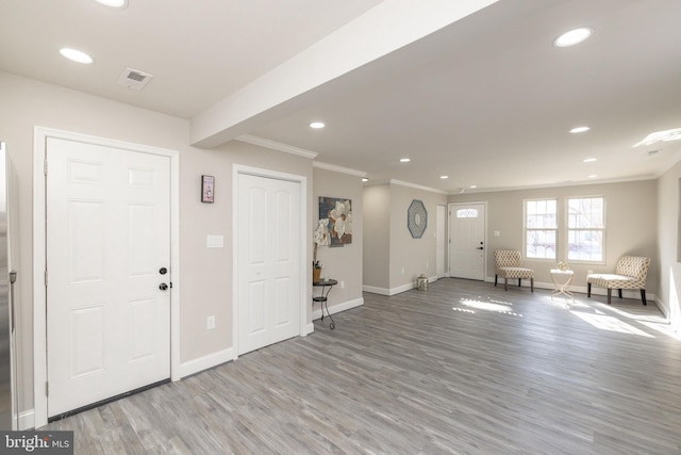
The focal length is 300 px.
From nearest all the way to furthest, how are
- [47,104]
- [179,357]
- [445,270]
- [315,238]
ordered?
[47,104] < [179,357] < [315,238] < [445,270]

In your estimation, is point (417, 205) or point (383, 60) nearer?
point (383, 60)

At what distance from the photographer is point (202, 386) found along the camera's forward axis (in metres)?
2.68

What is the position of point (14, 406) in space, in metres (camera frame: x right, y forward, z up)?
(-1.93, 1.76, -1.06)

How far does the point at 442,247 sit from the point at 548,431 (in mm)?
6573

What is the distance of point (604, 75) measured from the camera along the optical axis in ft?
6.48

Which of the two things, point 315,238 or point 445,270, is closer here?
point 315,238

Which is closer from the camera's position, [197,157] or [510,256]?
[197,157]

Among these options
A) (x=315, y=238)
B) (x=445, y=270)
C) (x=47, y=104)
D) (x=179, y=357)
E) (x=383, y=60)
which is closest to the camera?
(x=383, y=60)

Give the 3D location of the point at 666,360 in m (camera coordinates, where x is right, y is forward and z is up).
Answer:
(3.54, 3.22, -1.44)

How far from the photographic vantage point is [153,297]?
8.77 feet

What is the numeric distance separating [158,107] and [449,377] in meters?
3.62

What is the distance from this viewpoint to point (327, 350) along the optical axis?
138 inches

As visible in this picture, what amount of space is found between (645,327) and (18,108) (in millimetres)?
7325

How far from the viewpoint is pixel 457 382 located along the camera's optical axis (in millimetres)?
2783

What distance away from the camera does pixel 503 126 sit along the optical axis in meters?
2.94

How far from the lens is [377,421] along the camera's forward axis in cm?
221

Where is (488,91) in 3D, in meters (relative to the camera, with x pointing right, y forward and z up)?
(1.10, 2.20, 1.01)

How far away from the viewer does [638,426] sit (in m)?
2.15

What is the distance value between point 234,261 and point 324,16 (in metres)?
2.48

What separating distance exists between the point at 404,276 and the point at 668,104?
497 centimetres

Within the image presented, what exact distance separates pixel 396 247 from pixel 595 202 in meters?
4.52

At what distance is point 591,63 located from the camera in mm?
1840
